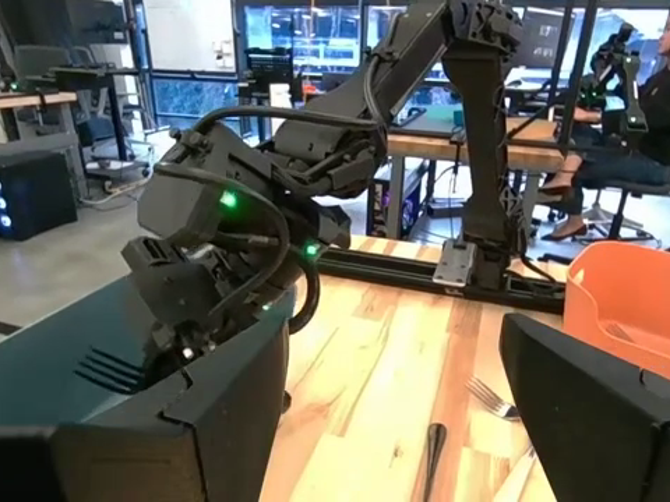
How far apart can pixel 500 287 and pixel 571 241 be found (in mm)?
2334

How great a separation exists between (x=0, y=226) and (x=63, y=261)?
56.4 cm

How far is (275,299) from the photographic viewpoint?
33.3cm

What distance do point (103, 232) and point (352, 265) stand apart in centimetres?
261.8

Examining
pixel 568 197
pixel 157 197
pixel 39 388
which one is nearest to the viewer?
pixel 157 197

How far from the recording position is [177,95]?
16.084 feet

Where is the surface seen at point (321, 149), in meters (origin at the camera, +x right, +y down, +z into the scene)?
(-0.009, -0.070, 0.316)

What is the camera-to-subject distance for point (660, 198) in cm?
363.6

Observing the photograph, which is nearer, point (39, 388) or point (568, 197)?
point (39, 388)

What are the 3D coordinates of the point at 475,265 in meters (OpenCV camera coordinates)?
(0.216, 0.023, 0.687)

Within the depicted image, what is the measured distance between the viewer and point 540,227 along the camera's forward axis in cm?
276.3

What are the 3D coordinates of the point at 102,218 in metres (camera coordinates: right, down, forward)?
(-1.577, -0.222, 3.128)

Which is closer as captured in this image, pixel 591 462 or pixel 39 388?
pixel 591 462

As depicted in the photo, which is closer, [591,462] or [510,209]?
[591,462]

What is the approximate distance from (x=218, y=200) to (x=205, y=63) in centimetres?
500.9

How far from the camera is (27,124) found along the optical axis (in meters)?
3.218

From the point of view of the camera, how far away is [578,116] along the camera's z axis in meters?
2.202

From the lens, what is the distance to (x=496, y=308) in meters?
0.642

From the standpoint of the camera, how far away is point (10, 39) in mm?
3504

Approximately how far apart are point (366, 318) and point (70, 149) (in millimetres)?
3176

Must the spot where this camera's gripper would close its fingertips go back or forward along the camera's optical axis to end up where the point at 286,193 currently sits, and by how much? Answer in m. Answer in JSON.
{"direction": "forward", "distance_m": 0.190}

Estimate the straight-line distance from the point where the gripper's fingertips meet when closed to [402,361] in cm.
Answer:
44.3

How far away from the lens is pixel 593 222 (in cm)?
267.2

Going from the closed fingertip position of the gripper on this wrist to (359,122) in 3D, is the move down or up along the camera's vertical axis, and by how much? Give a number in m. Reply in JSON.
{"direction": "up", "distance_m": 0.110}

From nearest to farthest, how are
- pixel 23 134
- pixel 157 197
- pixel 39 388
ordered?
pixel 157 197, pixel 39 388, pixel 23 134

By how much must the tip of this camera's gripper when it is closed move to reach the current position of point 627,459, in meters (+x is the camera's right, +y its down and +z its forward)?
(0.028, 0.010, -0.046)

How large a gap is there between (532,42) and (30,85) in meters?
3.345
